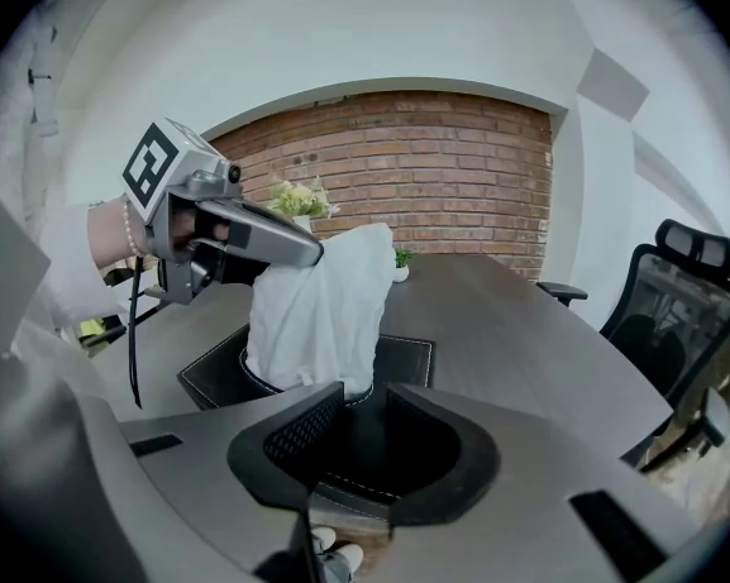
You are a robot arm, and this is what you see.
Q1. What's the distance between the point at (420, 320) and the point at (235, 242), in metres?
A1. 0.320 metres.

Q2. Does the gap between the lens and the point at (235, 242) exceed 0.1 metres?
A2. Yes.

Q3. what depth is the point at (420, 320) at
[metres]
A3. 0.355 metres.

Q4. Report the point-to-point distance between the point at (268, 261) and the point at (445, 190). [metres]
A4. 0.763 metres.

